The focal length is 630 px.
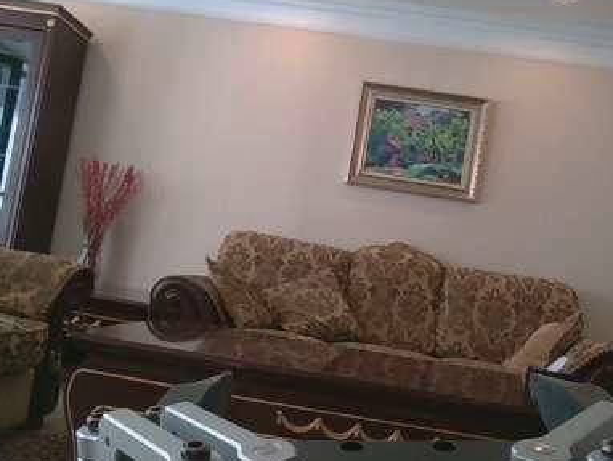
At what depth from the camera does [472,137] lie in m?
3.75

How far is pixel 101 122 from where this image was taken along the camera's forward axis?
4.05 meters

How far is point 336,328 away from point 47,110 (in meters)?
2.11

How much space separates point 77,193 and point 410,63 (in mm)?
2221

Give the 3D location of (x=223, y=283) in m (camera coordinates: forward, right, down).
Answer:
(3.097, -0.397, 0.258)

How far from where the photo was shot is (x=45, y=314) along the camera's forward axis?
7.822 feet

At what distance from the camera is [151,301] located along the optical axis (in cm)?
297.4

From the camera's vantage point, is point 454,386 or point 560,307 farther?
point 560,307

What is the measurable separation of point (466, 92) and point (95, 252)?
2421mm

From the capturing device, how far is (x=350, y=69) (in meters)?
3.90

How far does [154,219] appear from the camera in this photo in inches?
155.84

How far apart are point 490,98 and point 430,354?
159.9 centimetres

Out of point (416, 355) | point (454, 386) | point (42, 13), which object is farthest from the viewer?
point (42, 13)

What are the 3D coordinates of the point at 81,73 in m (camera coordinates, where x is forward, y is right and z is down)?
(4.046, -1.404, -0.985)

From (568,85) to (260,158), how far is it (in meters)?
1.93

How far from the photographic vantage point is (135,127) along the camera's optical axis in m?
4.03

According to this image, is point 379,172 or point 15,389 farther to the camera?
point 379,172

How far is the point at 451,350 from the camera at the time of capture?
129.94 inches

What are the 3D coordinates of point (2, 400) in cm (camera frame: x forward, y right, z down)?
(222.8, -104.8, 58.9)

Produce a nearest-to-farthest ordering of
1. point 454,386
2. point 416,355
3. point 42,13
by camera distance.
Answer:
point 454,386
point 416,355
point 42,13

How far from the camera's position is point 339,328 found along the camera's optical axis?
127.21 inches

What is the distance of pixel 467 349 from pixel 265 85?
2004 millimetres

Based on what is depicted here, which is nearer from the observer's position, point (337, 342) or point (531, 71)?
point (337, 342)
